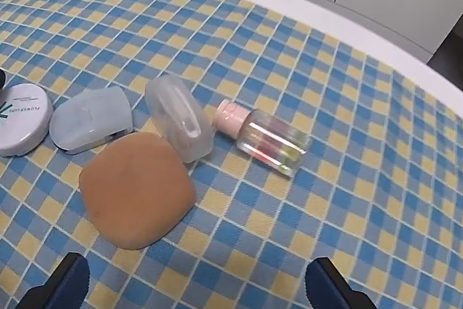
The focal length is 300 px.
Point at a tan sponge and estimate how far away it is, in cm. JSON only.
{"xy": [136, 186], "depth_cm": 16.4}
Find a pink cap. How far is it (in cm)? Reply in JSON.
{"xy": [231, 115], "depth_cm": 18.1}
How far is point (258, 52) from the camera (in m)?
0.23
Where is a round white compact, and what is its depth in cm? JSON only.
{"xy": [15, 124], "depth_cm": 18.3}
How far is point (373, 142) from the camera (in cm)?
19.7
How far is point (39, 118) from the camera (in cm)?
18.6
